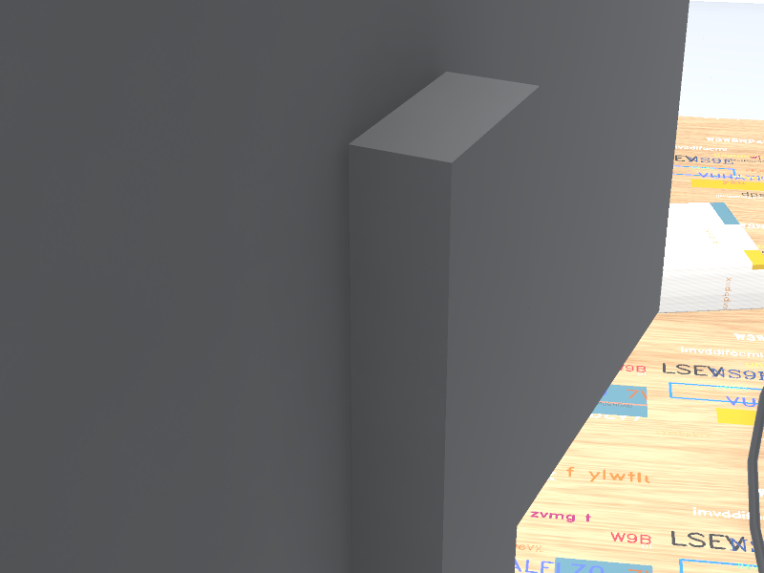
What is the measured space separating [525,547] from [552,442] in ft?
0.41

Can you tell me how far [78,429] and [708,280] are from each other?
24.94 inches

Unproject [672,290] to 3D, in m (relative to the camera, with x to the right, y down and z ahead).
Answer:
(0.166, 0.002, 0.841)

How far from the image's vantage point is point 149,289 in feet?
0.87

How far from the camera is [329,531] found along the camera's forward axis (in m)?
0.36

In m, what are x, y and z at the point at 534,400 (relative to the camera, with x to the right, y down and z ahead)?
(0.053, 0.040, 0.509)

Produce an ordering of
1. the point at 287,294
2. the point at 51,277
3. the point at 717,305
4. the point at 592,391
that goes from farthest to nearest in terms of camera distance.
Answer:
the point at 717,305 → the point at 592,391 → the point at 287,294 → the point at 51,277

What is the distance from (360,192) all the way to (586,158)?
0.19 m

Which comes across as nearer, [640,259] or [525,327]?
[525,327]

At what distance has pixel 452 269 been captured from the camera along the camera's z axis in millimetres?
331

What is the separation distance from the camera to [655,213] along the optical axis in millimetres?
620

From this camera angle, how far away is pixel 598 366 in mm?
582

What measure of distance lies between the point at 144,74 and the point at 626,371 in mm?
571

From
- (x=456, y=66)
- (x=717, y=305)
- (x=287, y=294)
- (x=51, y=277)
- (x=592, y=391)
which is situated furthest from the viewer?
(x=717, y=305)

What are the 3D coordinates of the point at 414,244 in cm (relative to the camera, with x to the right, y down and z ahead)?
(0.7, -1.0, 33.0)

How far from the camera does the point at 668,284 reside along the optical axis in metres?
0.84

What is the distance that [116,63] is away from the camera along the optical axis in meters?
0.24

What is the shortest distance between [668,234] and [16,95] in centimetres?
69.0

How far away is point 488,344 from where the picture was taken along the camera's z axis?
36.5 cm

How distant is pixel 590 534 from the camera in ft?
2.17

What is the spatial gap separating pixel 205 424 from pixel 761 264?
600 mm

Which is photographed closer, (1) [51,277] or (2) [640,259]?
(1) [51,277]
